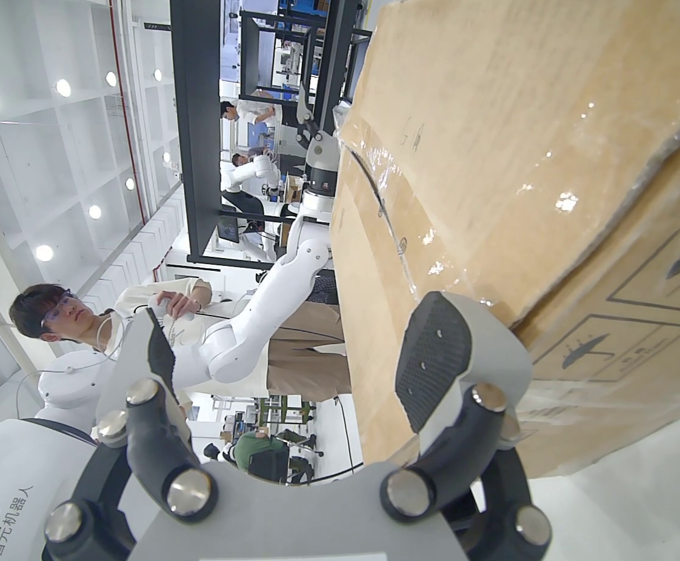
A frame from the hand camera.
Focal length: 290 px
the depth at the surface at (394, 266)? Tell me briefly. The z-distance from the camera to the surface at (394, 266) is 17.2 cm.
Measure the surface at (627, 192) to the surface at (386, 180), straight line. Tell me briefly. The 3D distance between the surface at (627, 192) and the surface at (386, 180) comes to 14.1 cm.
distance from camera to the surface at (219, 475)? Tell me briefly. From where the picture was taken, the surface at (219, 475) is about 5.7 cm away.
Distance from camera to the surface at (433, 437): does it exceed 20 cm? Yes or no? No.
